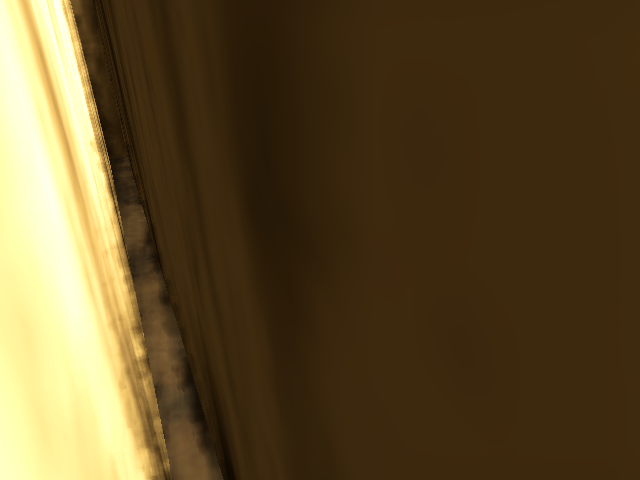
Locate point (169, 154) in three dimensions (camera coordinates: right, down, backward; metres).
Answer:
(-0.283, -0.161, -0.988)

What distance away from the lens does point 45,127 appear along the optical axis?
50.5 centimetres

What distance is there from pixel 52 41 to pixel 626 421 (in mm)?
996

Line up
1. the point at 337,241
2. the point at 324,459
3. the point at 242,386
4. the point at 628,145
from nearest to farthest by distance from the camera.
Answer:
1. the point at 628,145
2. the point at 337,241
3. the point at 324,459
4. the point at 242,386

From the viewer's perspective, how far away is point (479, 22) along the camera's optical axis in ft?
0.445

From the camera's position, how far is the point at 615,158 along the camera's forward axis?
0.107 meters

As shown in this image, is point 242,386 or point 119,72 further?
point 119,72

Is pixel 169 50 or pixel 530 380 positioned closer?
pixel 530 380

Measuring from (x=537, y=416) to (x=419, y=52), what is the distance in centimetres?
11.3

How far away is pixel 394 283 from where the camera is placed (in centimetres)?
21.5

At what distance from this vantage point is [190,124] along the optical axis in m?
0.651

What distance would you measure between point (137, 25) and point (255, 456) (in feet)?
2.684

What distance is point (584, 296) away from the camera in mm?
123

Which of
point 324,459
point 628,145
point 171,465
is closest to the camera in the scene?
point 628,145

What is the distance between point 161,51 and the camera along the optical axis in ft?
2.497

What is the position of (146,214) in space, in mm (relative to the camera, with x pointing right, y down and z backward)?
(-1033, -152, -3129)

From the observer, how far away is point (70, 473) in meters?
0.268

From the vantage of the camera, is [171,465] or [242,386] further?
[171,465]

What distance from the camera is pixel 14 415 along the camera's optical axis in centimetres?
19.8

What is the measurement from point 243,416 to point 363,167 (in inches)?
26.37

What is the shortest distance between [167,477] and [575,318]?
144.4 centimetres

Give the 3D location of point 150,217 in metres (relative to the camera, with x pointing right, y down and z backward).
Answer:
(-0.846, -0.112, -2.623)

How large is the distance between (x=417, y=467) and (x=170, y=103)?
0.697 m
